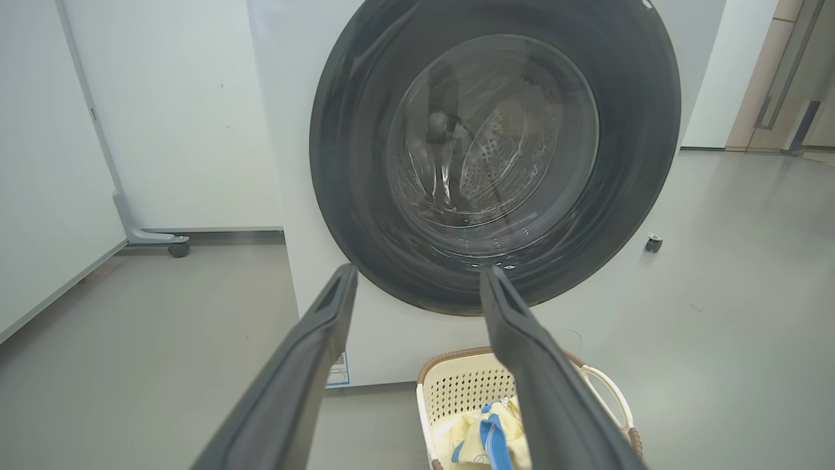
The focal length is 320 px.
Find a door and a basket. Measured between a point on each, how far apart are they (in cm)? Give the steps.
Door: pixel (365, 98), depth ≈ 37.1 cm
Basket: pixel (456, 372), depth ≈ 54.8 cm
Difference across the image ≈ 41.9 cm
Depth difference = 54.8 - 37.1 = 17.7 cm
Distance = √(difference across the image² + depth difference²) = √(41.9² + 17.7²) = 45.5 cm
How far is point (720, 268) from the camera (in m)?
1.072
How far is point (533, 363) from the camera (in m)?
0.072
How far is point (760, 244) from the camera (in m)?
1.229
